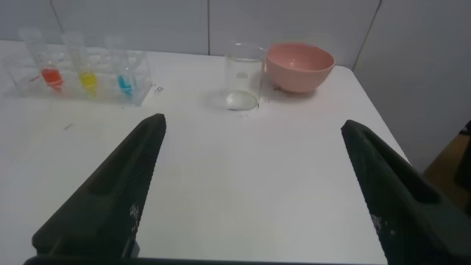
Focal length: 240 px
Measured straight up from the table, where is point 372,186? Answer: around 206 mm
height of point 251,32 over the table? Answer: around 70 mm
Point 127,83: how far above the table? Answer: around 43 mm
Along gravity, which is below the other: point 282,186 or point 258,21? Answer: point 282,186
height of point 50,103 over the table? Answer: around 0 mm
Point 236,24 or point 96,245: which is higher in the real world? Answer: point 96,245
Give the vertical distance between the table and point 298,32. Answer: around 79 mm
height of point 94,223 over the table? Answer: around 218 mm
